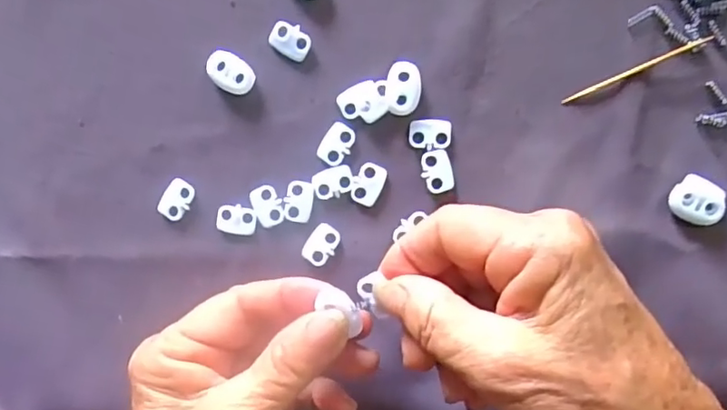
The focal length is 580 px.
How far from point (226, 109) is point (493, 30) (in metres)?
0.124

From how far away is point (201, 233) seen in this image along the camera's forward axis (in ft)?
0.901

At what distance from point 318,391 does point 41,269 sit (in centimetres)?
15.1

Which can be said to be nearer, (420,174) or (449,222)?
(449,222)

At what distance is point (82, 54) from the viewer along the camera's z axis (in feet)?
0.900

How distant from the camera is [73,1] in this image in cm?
27.4

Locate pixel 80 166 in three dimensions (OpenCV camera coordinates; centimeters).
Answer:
(-13.5, -1.8, 27.9)

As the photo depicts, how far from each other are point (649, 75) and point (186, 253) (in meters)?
0.221

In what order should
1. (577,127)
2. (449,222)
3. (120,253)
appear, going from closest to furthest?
1. (449,222)
2. (577,127)
3. (120,253)

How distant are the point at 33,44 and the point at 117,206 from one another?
8.5 cm

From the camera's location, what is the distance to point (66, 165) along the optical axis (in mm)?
279

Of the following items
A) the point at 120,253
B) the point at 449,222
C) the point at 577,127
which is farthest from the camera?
the point at 120,253

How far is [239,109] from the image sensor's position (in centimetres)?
26.8

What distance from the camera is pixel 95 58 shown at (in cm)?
27.4

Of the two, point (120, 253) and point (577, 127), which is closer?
point (577, 127)

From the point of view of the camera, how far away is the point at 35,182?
11.09 inches

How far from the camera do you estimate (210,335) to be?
227mm

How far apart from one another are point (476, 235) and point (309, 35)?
0.416 feet

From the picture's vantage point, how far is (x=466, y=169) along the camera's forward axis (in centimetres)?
25.9

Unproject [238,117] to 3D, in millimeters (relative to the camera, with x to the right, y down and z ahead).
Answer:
(-57, -40, 268)

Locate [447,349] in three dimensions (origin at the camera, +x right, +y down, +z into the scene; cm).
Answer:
(2.7, 4.7, 18.7)

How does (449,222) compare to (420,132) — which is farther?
(420,132)

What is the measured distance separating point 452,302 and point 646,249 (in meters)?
0.112
